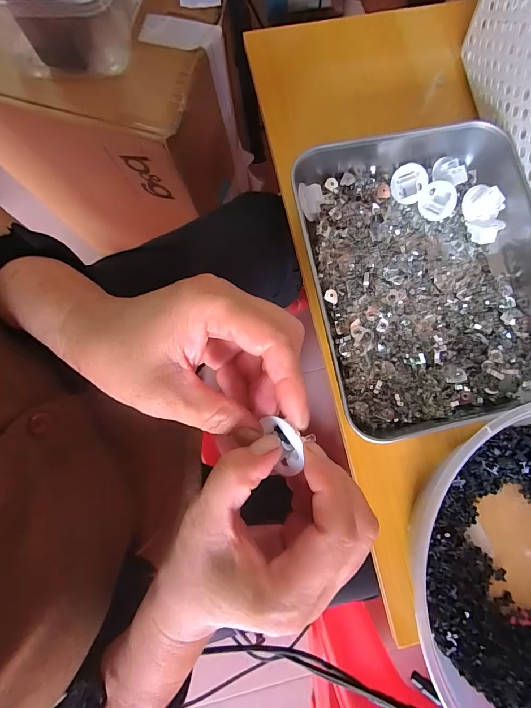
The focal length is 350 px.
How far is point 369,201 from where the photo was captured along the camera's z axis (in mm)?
332

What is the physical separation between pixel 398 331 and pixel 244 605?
23.9 centimetres

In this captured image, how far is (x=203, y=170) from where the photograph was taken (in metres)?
0.542

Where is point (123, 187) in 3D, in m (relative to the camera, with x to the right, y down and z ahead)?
(-0.210, -0.254, 0.571)

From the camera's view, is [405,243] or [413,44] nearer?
[405,243]

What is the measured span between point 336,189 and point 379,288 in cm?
10.2

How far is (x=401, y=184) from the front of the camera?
325 mm

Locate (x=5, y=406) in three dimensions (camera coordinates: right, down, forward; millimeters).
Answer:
(-121, 25, 180)

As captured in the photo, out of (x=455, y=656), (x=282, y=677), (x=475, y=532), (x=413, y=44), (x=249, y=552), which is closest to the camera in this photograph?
(x=249, y=552)

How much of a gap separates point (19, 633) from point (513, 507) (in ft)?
1.089

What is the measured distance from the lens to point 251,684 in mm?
708

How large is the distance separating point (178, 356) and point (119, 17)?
0.544 meters

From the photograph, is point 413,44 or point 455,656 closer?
point 455,656

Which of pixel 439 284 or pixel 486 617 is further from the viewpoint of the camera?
pixel 439 284

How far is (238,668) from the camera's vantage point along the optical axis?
0.506m

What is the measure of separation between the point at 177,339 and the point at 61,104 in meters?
0.463

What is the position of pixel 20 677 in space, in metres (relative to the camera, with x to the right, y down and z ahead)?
(-0.103, 0.138, 0.159)

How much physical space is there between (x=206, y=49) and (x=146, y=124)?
0.134m

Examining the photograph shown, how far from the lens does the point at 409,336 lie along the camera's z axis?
1.000 feet

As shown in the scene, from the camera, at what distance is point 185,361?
0.563 ft

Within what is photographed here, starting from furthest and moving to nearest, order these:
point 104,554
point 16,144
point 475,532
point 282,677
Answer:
point 282,677 → point 16,144 → point 475,532 → point 104,554

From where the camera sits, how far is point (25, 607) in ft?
0.524

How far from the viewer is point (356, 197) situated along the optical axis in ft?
1.084
